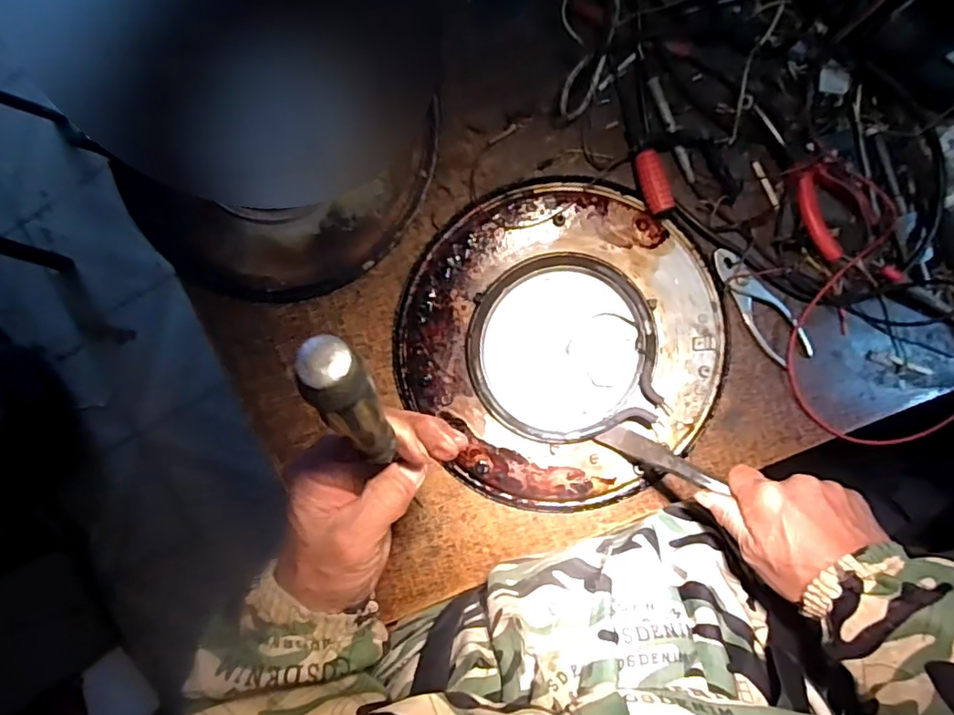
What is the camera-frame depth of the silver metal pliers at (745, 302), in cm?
51.5
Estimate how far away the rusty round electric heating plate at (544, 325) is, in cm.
52.6
